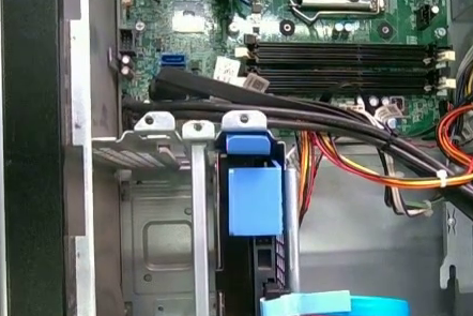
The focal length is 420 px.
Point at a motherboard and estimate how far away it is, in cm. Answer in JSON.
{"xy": [337, 16], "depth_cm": 31.7}
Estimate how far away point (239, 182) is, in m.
0.165
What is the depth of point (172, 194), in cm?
31.6
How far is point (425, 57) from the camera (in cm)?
31.7
